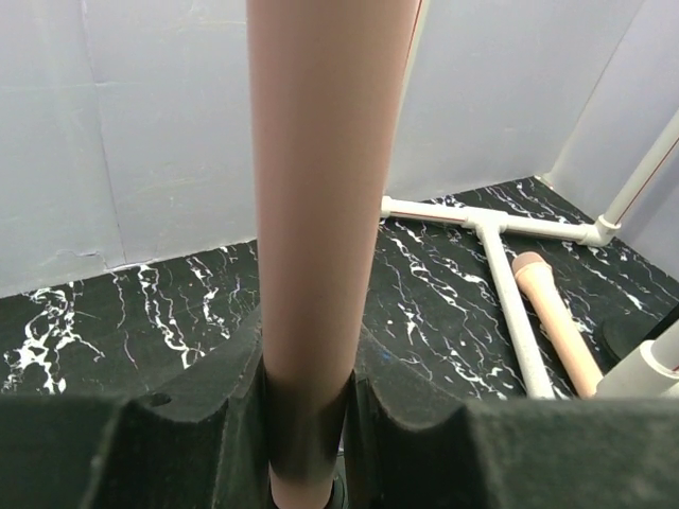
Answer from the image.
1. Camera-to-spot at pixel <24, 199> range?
About 44.9 cm.
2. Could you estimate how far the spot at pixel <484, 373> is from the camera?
About 53.4 cm.
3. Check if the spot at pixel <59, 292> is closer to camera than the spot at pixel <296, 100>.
No.
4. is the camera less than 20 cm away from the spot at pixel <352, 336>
Yes.
